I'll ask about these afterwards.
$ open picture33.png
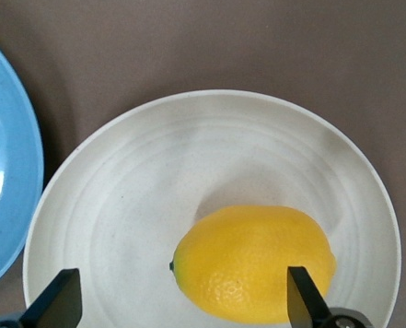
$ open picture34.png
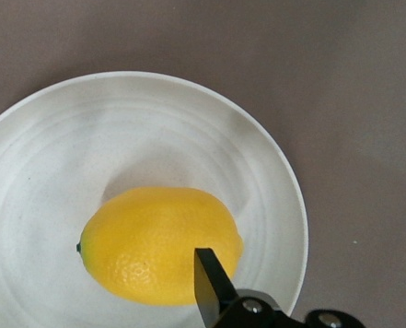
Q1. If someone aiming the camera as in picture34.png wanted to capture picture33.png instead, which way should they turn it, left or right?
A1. Left.

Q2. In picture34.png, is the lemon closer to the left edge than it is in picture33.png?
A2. Yes.

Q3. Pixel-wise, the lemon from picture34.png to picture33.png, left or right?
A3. Right.

